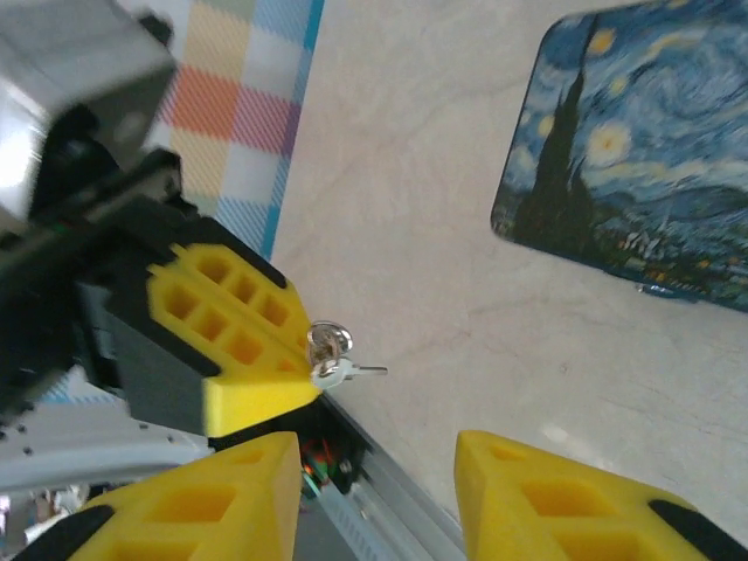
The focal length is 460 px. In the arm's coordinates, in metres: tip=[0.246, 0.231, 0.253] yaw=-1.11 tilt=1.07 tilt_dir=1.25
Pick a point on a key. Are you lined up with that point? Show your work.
Key: pixel (331, 373)
Going straight down, the gripper lands at: (743, 404)
Gap right in the picture ≈ -0.048 m
Gap up in the picture ≈ 0.017 m
Picture right, in the arm's axes = (cos(yaw), sin(yaw)) = (cos(-1.11), sin(-1.11)) = (0.445, -0.896)
Picture up, in the arm's axes = (-sin(yaw), cos(yaw)) = (0.896, 0.445)
Move = gap right × picture right + gap up × picture up = -0.048 × (0.445, -0.896) + 0.017 × (0.896, 0.445) = (-0.006, 0.051) m
New position = tip + move = (0.246, 0.231) + (-0.006, 0.051) = (0.240, 0.282) m
Length of the move = √((-0.006)² + 0.051²) = 0.051 m
Lined up (within 0.02 m)? 0.051 ≥ 0.02, so no
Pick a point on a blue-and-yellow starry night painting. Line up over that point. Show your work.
Blue-and-yellow starry night painting: pixel (624, 181)
Going straight down, the gripper lands at: (743, 404)
Gap right in the picture ≈ -0.012 m
Gap up in the picture ≈ 0.108 m
Picture right, in the arm's axes = (cos(yaw), sin(yaw)) = (cos(-1.11), sin(-1.11)) = (0.445, -0.896)
Picture up, in the arm's axes = (-sin(yaw), cos(yaw)) = (0.896, 0.445)
Move = gap right × picture right + gap up × picture up = -0.012 × (0.445, -0.896) + 0.108 × (0.896, 0.445) = (0.091, 0.059) m
New position = tip + move = (0.246, 0.231) + (0.091, 0.059) = (0.337, 0.290) m
Length of the move = √(0.091² + 0.059²) = 0.108 m
Lined up already (within 0.02 m)? 0.108 ≥ 0.02, so no
